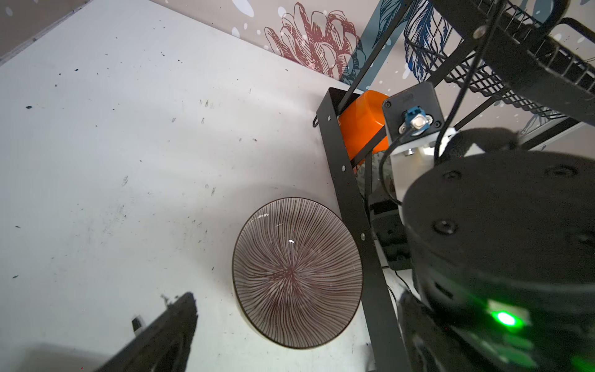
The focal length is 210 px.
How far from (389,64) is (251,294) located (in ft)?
1.951

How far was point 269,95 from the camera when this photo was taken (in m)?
0.413

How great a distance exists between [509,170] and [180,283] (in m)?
0.269

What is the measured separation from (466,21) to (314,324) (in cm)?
26.6

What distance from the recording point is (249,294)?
0.176m

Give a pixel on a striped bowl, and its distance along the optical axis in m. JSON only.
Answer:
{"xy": [296, 273], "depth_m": 0.217}

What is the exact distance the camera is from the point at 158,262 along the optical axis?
0.223 metres

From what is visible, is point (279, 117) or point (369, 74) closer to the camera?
point (279, 117)

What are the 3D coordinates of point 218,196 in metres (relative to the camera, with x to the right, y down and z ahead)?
(-0.104, 0.019, 0.280)

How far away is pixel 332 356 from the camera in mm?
238

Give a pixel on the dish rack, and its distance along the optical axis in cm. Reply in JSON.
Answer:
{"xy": [349, 196], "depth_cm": 29.2}

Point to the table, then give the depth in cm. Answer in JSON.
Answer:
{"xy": [129, 161], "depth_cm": 26.1}

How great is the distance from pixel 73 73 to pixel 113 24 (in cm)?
13.1

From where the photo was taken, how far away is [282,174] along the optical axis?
334mm

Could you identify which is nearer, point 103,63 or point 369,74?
point 103,63

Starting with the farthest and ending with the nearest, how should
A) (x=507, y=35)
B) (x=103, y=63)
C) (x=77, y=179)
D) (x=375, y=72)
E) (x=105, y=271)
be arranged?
(x=375, y=72), (x=103, y=63), (x=77, y=179), (x=105, y=271), (x=507, y=35)

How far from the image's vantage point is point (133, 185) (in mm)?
251

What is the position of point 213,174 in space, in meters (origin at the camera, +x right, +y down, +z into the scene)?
(-0.115, -0.009, 0.293)

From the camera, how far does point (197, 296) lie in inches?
8.69

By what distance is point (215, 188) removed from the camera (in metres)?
0.284
